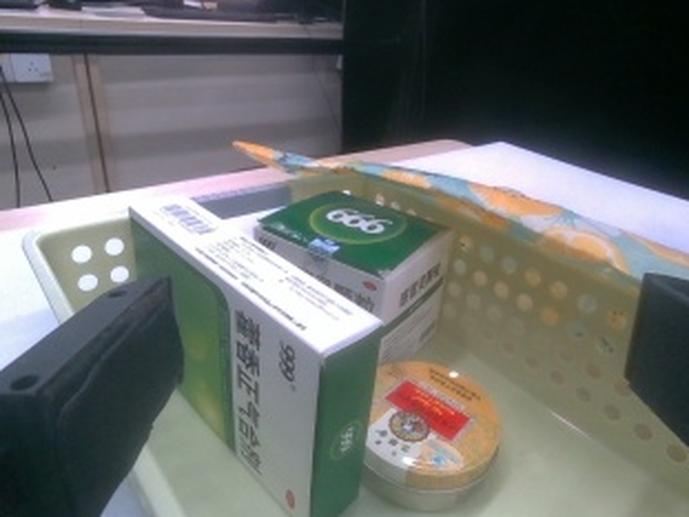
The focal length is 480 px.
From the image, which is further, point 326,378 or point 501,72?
point 501,72

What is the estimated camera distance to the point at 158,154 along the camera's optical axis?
1.563m

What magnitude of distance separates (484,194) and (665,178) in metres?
0.821

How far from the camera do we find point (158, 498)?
127 millimetres

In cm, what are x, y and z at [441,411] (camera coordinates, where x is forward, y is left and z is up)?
(22.2, -4.5, -7.1)

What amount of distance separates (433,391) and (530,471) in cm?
5.9

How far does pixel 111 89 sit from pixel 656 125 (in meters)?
1.387

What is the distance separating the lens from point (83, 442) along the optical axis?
2.46 inches

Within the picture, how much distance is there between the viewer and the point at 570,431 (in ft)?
0.811

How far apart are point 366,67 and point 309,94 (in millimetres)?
379

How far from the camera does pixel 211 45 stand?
113.1cm

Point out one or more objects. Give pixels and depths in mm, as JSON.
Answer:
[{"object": "green box", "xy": [357, 247], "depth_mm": 242}, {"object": "round tin", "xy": [433, 429], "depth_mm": 212}, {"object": "tall box", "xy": [249, 351], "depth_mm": 180}]

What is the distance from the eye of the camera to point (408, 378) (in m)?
0.240

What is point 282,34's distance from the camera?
4.112 feet

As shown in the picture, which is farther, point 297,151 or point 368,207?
point 297,151

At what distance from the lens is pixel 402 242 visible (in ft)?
0.821

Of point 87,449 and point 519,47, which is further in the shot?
point 519,47

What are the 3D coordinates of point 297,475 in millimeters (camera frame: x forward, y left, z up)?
(181, 17, -82)
